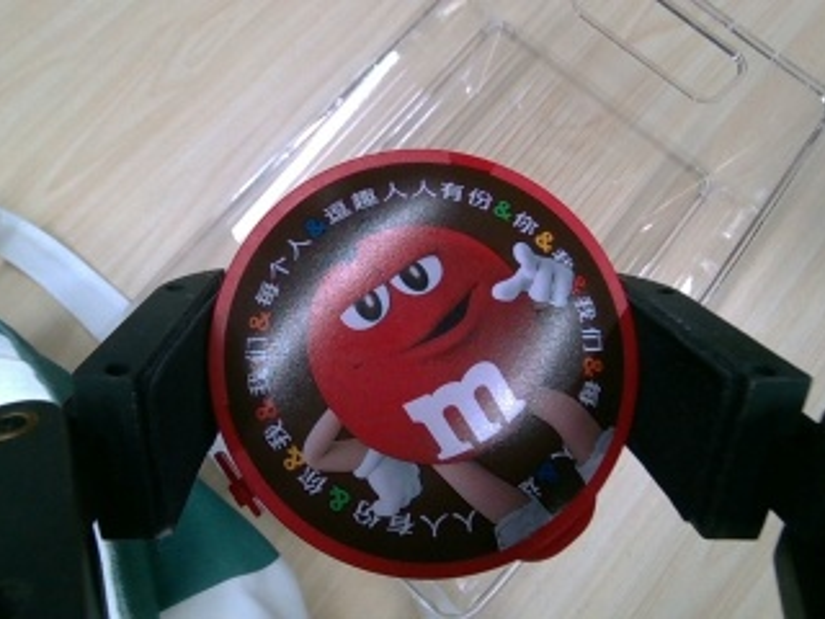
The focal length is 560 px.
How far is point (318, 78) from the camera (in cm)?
30.5
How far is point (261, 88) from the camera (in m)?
0.303
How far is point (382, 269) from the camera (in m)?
0.077
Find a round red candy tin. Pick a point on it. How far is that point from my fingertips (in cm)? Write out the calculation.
Where the fingertips would meet: at (426, 319), depth ≈ 11.2 cm
Round red candy tin: at (424, 372), depth ≈ 7.5 cm
Forward = object depth - fingertip depth = 7.5 - 11.2 = -3.7 cm
Right of the fingertips ≈ -0.4 cm
Down from the fingertips ≈ 0.6 cm
Straight-line distance = √(forward² + right² + down²) = √((-3.7)² + (-0.4)² + 0.6²) = 3.8 cm
